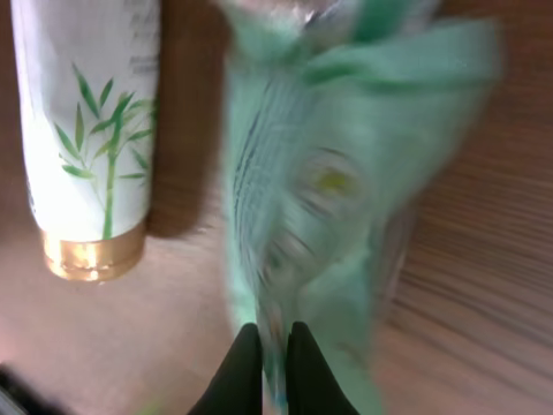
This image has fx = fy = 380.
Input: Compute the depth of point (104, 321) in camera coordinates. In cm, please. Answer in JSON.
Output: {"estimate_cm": 26.8}
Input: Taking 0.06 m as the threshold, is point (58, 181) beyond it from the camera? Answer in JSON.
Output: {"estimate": true}
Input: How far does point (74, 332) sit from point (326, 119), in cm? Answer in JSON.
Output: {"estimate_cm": 29.3}
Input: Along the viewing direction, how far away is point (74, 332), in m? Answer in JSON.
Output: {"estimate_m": 0.306}
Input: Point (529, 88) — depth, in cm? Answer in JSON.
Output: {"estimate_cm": 9.6}
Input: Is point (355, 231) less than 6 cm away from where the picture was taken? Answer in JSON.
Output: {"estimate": false}
